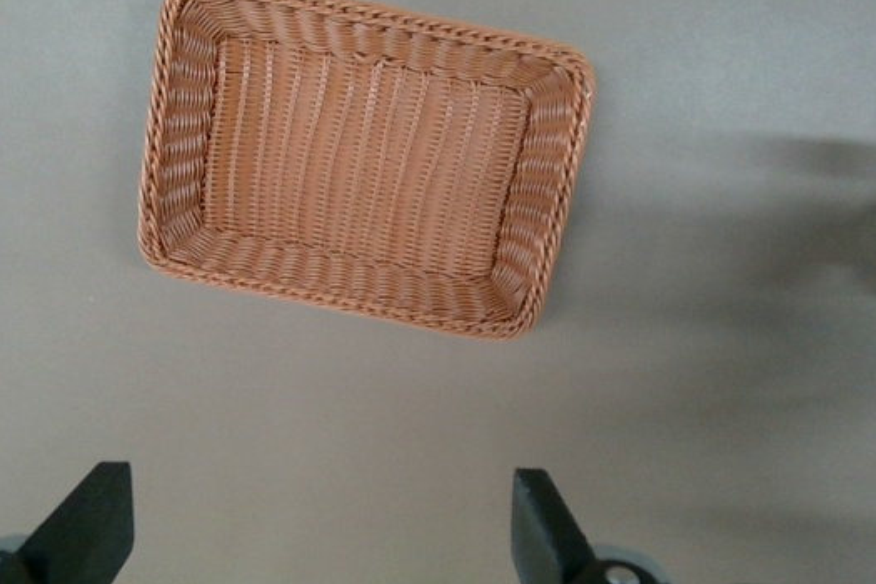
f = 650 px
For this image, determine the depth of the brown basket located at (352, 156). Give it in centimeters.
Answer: 57.7 cm
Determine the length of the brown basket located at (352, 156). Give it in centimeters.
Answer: 34.2 cm
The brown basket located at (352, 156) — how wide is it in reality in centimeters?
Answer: 24.3 cm
